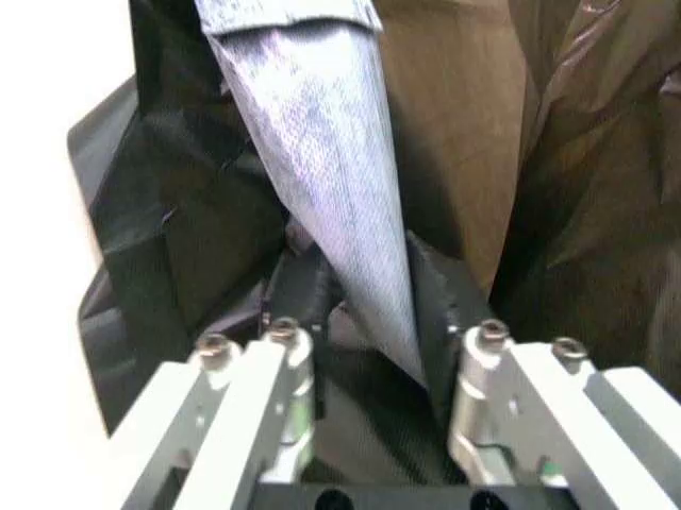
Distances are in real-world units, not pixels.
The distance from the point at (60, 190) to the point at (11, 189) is 0.8 inches.
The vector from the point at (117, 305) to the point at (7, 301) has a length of 2.0 inches.
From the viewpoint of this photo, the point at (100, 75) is 7.5 inches away.
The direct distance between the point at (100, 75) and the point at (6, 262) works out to 3.5 inches.
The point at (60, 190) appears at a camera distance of 7.2 inches.
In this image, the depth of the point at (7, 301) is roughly 6.8 inches.
